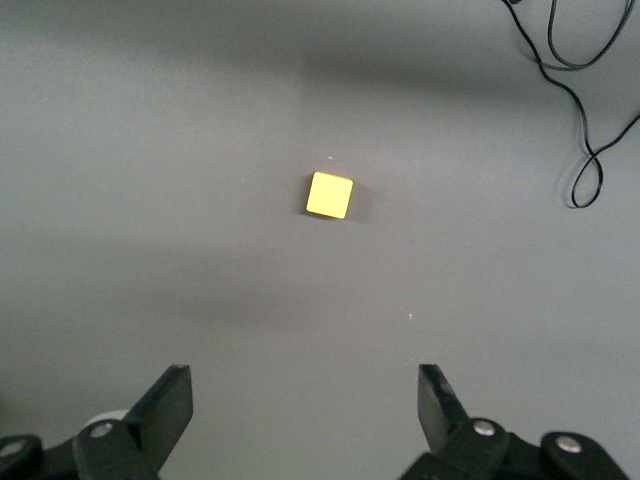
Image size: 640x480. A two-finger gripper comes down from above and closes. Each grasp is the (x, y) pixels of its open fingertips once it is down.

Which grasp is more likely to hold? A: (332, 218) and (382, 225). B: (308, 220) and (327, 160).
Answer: B

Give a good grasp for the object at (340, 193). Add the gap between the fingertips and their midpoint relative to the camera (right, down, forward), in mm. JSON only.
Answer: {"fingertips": [[303, 187], [355, 200]], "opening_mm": 70, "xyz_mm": [9, -63, 514]}

